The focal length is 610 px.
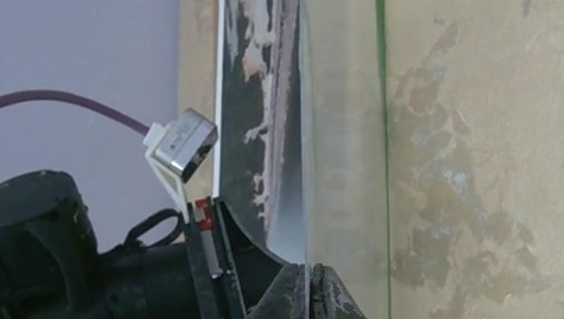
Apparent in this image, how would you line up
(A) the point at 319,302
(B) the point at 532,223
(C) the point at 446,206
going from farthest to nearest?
(C) the point at 446,206 → (B) the point at 532,223 → (A) the point at 319,302

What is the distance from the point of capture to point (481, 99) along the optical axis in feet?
1.142

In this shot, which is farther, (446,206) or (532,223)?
(446,206)

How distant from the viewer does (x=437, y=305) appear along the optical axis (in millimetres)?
371

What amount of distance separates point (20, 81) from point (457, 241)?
65.1 cm

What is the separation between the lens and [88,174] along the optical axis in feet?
2.736

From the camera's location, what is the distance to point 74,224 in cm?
35.7

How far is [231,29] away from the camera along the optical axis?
69.6 centimetres

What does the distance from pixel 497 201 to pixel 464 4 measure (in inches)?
4.81

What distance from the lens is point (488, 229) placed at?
13.28 inches

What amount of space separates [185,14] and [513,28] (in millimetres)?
621

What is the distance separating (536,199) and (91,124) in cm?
66.9

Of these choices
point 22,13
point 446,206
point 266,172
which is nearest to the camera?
point 446,206

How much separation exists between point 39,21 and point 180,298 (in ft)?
1.889

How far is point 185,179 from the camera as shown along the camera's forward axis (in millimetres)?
412

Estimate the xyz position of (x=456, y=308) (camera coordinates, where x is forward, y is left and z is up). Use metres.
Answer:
(0.355, -0.105, -0.089)

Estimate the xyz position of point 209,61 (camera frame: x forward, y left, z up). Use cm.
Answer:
(77.2, 9.0, 12.2)

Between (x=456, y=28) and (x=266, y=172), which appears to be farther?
(x=266, y=172)

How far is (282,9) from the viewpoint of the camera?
1.901ft

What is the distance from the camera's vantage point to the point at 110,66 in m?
0.863

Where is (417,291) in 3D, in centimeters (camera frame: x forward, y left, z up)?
(38.8, -8.8, -8.6)

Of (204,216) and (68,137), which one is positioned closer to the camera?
(204,216)

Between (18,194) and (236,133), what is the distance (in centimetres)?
32.8
